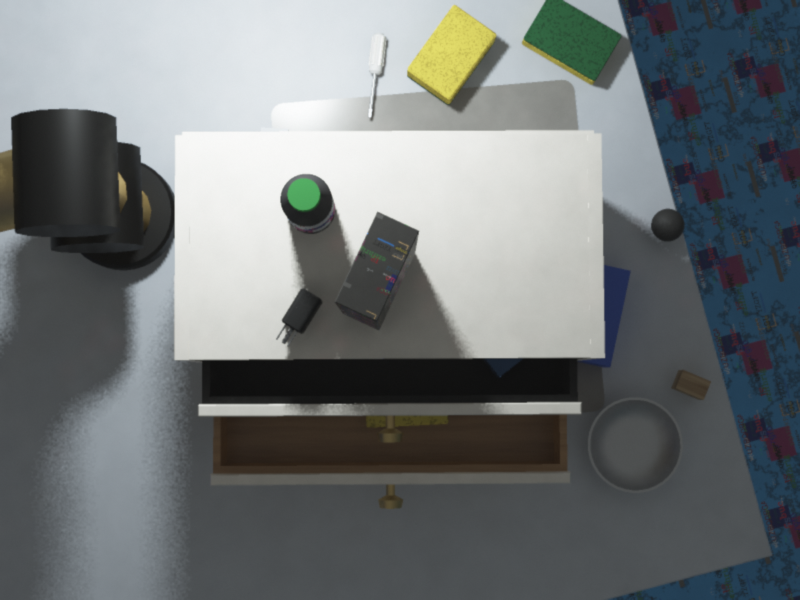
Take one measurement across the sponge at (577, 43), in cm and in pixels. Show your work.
Physical size ~ 10.1 cm
Edge pixels: (535, 18), (607, 60)
Size in the image = sqrt((607 - 535)**2 + (60 - 18)**2) = 83 px
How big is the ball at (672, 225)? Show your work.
Physical size ~ 3.9 cm
Edge pixels: (651, 225), (684, 225)
Size in the image = 684 - 651 = 33 px
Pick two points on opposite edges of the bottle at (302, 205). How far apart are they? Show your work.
Physical size ~ 4.7 cm
Edge pixels: (285, 215), (330, 192)
Size in the image = sqrt((330 - 285)**2 + (215 - 192)**2) = 51 px
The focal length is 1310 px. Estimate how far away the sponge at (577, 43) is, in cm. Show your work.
Depth = focal length * physical size / size in the image = 1310 * 10.1 / 83 = 159.4 cm
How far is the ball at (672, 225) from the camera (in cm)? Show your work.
Depth = focal length * physical size / size in the image = 1310 * 3.9 / 33 = 154.8 cm
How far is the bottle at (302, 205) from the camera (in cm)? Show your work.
Depth = focal length * physical size / size in the image = 1310 * 4.7 / 51 = 120.7 cm
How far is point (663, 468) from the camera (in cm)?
156.7
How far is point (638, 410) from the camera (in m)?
1.57
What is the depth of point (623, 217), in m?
1.60
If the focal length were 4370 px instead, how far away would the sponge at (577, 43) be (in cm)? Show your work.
Depth = focal length * physical size / size in the image = 4370 * 10.1 / 83 = 531.8 cm
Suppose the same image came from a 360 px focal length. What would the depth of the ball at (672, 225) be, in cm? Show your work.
Depth = focal length * physical size / size in the image = 360 * 3.9 / 33 = 42.5 cm
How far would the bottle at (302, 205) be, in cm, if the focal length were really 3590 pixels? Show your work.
Depth = focal length * physical size / size in the image = 3590 * 4.7 / 51 = 330.8 cm
